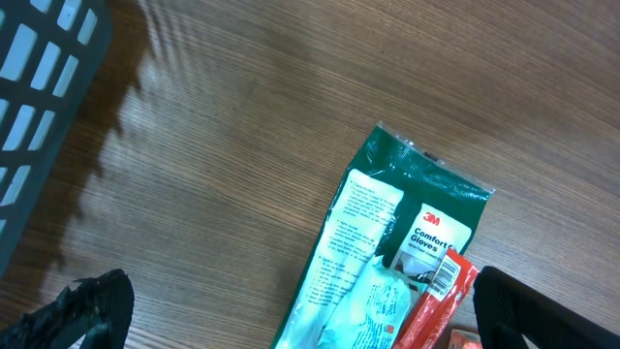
What's the camera's distance to the green package near 408,206? Answer in a sentence.
=> The green package near 408,206 lies at roughly 27.2 centimeters from the camera.
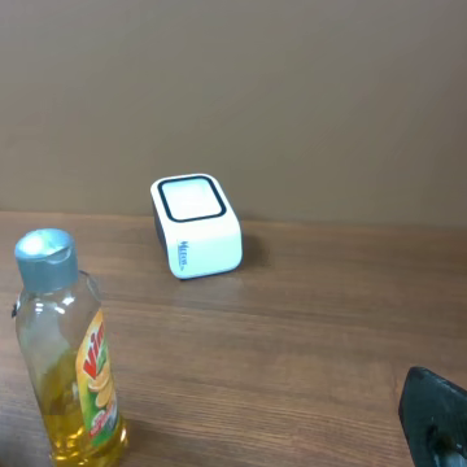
What's the camera's distance to the white barcode scanner near 197,225? Answer in a sentence.
=> The white barcode scanner near 197,225 lies at roughly 48.3 centimeters from the camera.
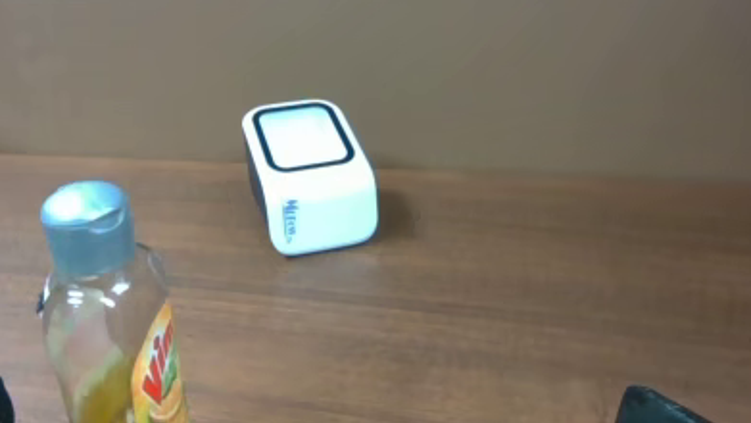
What's the camera's distance to the bottle near 108,314? Answer in a sentence.
=> The bottle near 108,314 lies at roughly 22.6 centimeters from the camera.
